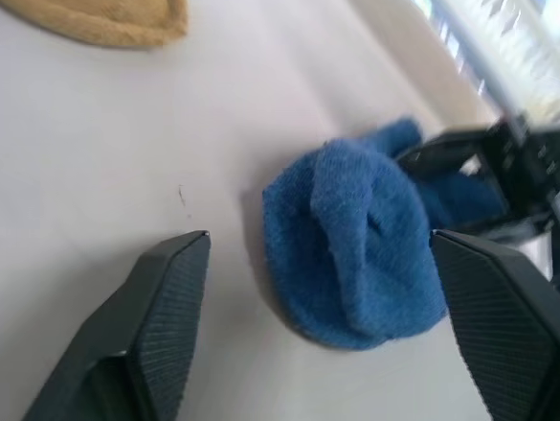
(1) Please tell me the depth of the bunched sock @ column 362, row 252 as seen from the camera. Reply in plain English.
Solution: Along the camera's viewing axis, the bunched sock @ column 362, row 252 is 11.4 cm out.
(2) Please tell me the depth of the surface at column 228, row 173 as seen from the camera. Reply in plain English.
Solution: Along the camera's viewing axis, the surface at column 228, row 173 is 12.0 cm out.
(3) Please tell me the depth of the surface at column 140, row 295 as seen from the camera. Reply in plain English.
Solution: Along the camera's viewing axis, the surface at column 140, row 295 is 6.9 cm out.
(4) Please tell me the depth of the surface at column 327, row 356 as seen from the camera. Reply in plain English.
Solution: Along the camera's viewing axis, the surface at column 327, row 356 is 11.0 cm out.
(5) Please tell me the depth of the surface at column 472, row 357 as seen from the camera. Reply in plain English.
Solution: Along the camera's viewing axis, the surface at column 472, row 357 is 7.9 cm out.
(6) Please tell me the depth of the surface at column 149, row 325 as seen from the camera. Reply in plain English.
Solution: Along the camera's viewing axis, the surface at column 149, row 325 is 6.3 cm out.
